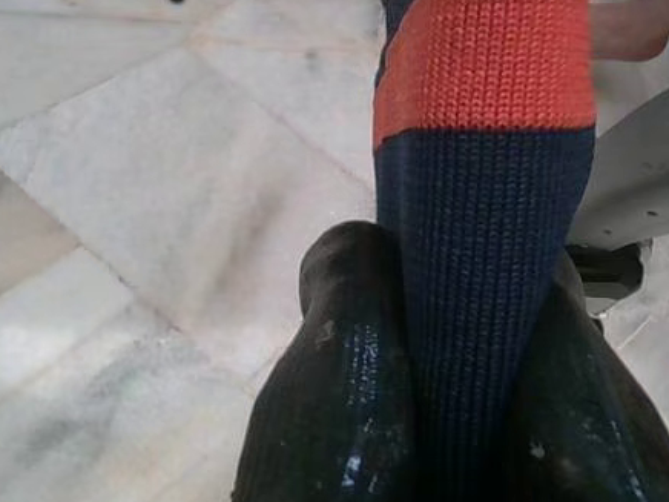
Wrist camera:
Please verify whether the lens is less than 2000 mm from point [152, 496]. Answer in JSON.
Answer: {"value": true}
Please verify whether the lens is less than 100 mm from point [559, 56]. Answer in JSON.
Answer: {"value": true}
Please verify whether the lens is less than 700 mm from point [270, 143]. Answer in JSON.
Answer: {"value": false}
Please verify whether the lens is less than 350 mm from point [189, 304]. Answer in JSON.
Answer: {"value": false}
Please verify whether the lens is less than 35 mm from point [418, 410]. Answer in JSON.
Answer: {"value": false}
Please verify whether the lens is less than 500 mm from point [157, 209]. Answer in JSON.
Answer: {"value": false}
